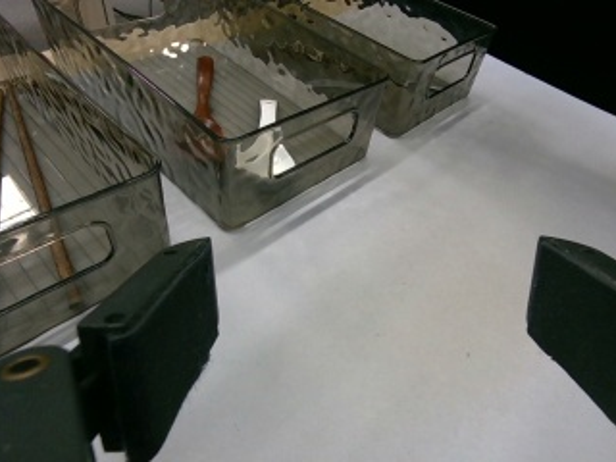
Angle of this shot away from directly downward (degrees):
43°
